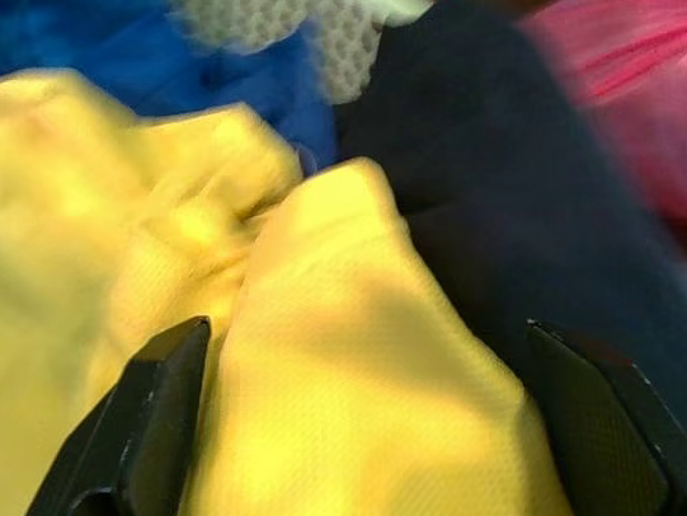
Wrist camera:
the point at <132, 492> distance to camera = 6.5 centimeters
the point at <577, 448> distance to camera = 8.4 centimeters
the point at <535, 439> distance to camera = 9.1 centimeters
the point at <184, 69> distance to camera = 22.6 centimeters
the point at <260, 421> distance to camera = 9.2 centimeters
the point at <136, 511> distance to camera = 6.5 centimeters
